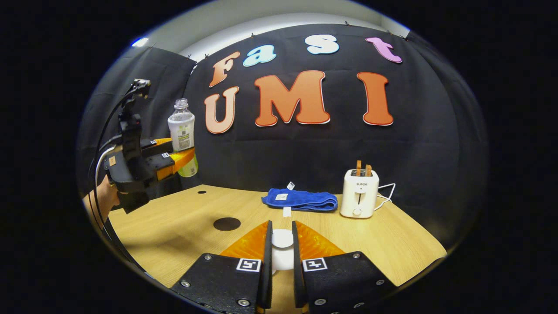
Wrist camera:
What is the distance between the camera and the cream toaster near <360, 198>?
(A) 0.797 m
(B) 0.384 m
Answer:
(B) 0.384 m
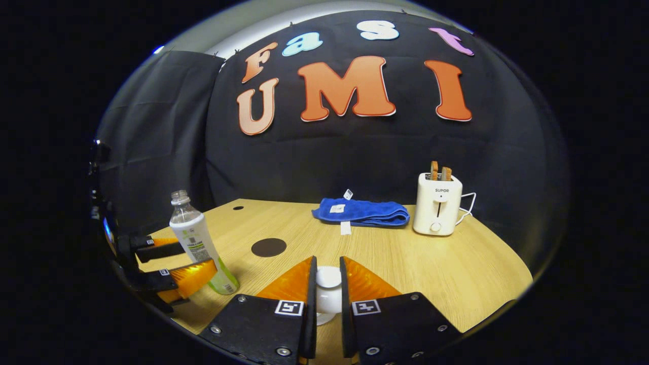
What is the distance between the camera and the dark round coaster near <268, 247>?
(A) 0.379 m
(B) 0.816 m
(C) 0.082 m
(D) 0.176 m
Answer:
(A) 0.379 m
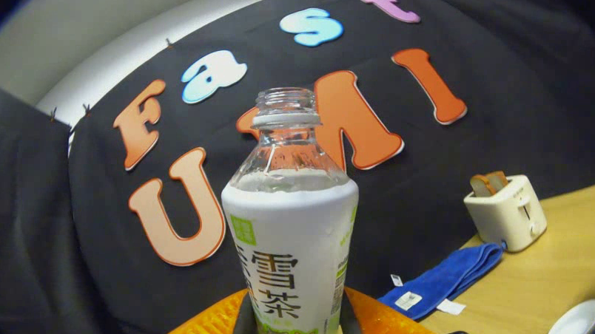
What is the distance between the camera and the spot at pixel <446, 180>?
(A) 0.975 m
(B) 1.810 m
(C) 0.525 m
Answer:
(C) 0.525 m
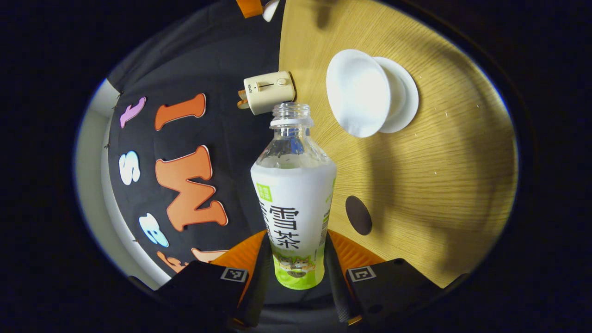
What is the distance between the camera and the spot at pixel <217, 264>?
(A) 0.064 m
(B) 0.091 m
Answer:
(A) 0.064 m
